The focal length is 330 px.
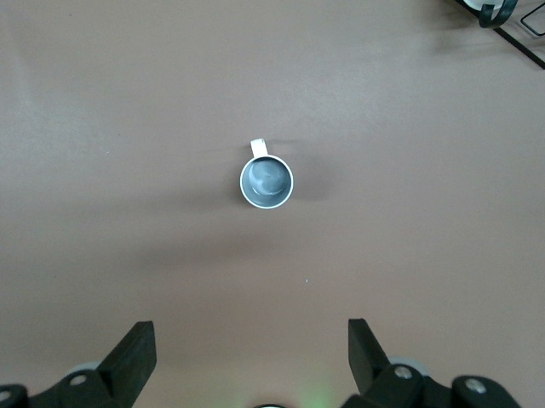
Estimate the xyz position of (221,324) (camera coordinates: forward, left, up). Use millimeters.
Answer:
(658, 106, -238)

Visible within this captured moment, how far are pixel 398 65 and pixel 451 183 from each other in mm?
227

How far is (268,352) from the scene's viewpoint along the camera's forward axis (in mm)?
668

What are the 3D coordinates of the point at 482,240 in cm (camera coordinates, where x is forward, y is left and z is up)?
(60.6, -38.6, -6.5)

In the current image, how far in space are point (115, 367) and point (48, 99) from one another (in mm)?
624

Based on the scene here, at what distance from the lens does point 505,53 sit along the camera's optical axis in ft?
1.766

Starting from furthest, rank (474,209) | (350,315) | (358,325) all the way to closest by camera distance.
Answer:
(350,315) > (474,209) > (358,325)

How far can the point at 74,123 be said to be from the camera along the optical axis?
583 millimetres

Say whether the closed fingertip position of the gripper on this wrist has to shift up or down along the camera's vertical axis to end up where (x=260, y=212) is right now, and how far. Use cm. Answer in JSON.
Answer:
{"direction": "up", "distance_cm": 4.7}

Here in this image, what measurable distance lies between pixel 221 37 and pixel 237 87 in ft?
0.271

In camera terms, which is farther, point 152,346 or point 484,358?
point 484,358

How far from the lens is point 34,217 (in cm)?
62.2

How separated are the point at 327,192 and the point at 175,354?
45.2 cm

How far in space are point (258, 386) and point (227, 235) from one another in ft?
1.101

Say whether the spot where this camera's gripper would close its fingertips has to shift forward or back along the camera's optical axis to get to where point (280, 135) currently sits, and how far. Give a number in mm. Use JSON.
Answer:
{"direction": "forward", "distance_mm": 413}

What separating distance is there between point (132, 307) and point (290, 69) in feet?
1.784

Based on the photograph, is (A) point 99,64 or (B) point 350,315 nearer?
(A) point 99,64

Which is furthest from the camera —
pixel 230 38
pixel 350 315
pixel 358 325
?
pixel 350 315

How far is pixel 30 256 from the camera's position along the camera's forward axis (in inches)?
25.14

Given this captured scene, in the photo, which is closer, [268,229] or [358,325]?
[358,325]

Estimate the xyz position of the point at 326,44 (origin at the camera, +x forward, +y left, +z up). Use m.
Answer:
(0.543, -0.086, 0.267)

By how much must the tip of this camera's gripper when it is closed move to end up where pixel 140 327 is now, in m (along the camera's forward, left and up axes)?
(-0.022, 0.047, 0.007)

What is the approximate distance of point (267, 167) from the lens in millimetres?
583

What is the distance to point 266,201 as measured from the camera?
0.560 meters

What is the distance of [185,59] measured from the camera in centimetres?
55.4

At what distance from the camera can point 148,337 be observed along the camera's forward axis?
0.469ft

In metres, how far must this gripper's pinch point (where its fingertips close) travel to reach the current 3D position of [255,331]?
0.533
